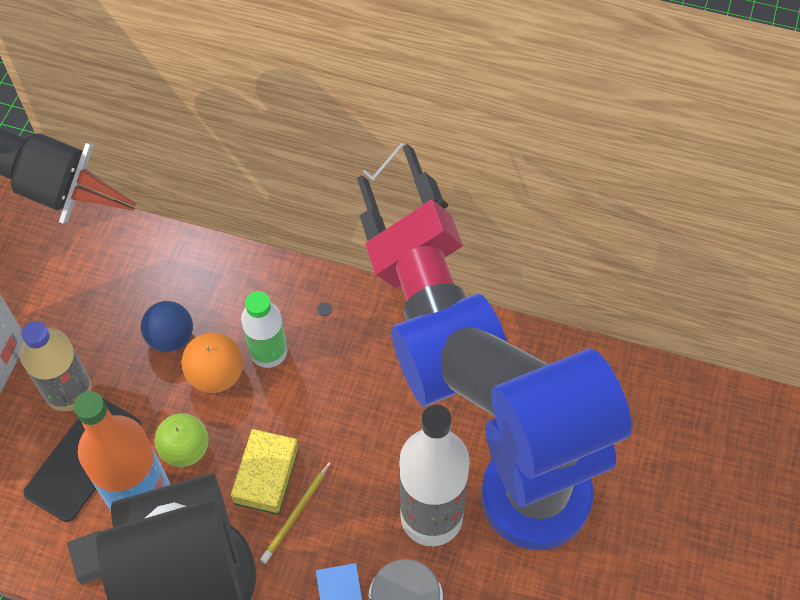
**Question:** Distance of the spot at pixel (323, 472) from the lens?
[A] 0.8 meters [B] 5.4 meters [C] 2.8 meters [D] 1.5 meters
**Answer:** D

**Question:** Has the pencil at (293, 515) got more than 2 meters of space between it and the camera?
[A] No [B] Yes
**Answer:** A

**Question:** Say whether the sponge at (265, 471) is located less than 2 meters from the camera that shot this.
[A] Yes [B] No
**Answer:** A

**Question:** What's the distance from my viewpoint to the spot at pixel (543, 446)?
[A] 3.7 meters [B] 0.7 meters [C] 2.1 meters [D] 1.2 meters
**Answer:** D

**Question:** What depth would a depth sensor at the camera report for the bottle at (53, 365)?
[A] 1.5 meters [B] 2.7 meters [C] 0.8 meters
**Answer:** A

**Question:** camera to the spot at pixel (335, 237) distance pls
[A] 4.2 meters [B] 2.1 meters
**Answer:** B

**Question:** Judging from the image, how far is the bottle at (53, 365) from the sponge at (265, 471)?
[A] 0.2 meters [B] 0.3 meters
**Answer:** B

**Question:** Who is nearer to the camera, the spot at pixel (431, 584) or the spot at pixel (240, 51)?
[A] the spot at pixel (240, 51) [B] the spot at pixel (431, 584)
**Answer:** B

